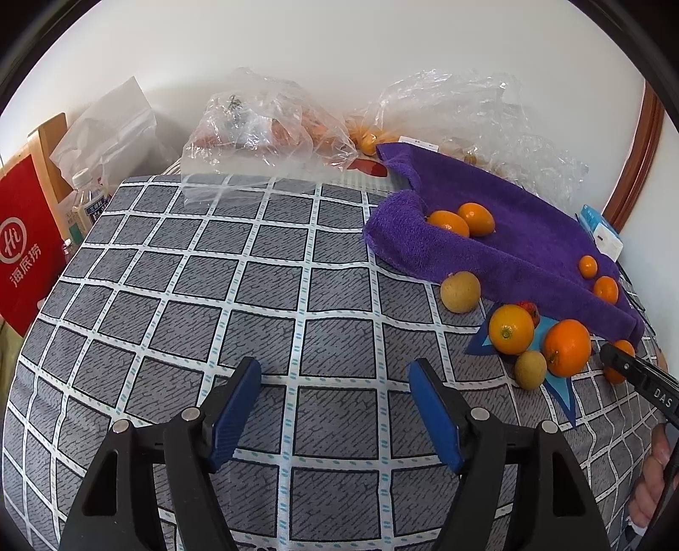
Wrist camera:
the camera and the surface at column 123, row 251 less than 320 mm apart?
Yes.
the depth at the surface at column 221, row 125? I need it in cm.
21.4 cm.
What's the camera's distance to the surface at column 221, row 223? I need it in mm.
181 mm.
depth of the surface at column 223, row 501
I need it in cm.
7.4 cm.
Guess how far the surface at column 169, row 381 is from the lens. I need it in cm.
10.4 cm.
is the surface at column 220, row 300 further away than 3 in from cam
Yes.
